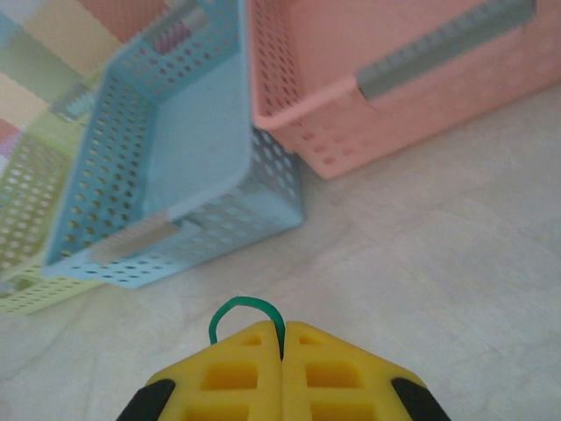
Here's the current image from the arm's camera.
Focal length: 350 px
### Range to the spot at pixel [334, 235]?
It's roughly 23.9 centimetres from the lens.

### distance from camera to the spot at pixel [30, 359]?
Approximately 37.8 centimetres.

### how far away is the spot at pixel [238, 273] from the camera in this shot
Around 27.1 centimetres.

